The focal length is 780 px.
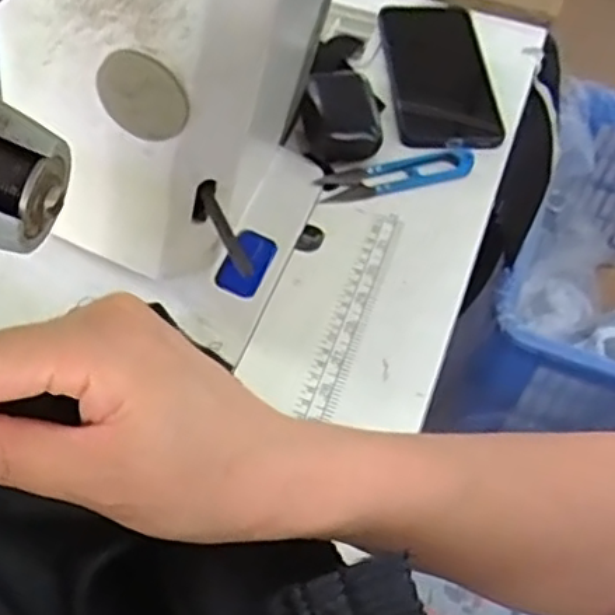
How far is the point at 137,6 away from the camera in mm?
343

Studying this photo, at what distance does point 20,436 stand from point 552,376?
64.4 centimetres

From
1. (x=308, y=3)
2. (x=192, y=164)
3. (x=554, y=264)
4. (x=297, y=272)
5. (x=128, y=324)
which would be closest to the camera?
(x=128, y=324)

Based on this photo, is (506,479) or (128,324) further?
(506,479)

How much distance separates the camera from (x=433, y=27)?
0.732 metres

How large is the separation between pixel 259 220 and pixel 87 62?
7.32 inches

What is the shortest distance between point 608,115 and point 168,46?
87.0 centimetres

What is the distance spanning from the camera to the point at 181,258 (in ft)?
1.573

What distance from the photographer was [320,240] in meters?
0.542

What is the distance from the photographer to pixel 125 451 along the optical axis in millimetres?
216

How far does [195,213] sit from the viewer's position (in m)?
0.453

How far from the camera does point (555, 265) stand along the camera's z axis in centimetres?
119.5

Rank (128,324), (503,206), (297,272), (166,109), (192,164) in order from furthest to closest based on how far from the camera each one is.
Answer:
(503,206) → (297,272) → (192,164) → (166,109) → (128,324)

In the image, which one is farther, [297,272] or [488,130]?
[488,130]

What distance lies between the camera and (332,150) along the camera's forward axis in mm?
583

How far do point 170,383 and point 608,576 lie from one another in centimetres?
21.6

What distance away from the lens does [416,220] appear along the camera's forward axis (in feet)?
1.876

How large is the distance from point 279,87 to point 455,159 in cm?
15.7

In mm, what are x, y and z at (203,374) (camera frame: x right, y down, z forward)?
(-30, 20, 224)

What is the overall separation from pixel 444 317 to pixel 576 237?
2.403 ft

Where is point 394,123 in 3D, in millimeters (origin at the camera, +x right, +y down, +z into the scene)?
(65, -139, 629)

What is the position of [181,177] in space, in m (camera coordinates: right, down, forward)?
(-0.068, -0.069, 0.424)

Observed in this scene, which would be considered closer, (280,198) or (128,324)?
(128,324)
